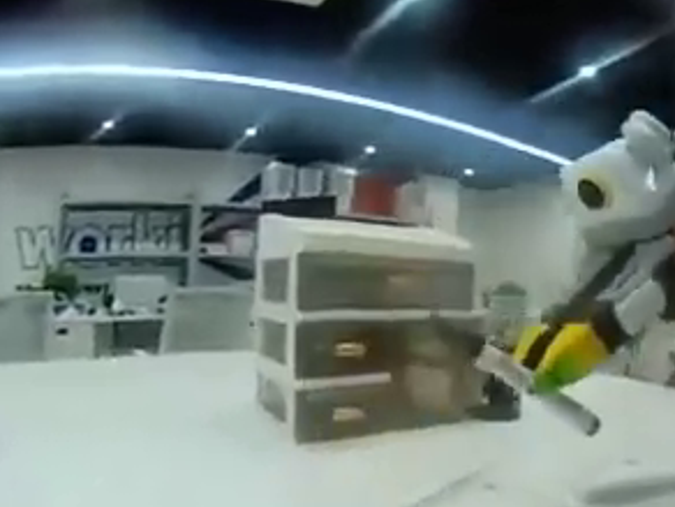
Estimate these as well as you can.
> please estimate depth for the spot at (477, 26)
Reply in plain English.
The distance between the camera and the spot at (477, 26) comes out to 9.9 feet.
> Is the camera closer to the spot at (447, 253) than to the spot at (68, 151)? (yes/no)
yes
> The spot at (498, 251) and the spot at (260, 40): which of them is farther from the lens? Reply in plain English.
Given the spot at (498, 251) and the spot at (260, 40), the farther one from the lens is the spot at (498, 251).
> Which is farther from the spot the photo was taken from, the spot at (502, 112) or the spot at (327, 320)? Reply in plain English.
Out of the spot at (502, 112) and the spot at (327, 320), the one further from the camera is the spot at (502, 112).
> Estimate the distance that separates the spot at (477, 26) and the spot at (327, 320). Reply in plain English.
The spot at (477, 26) and the spot at (327, 320) sit about 10.3 feet from each other.
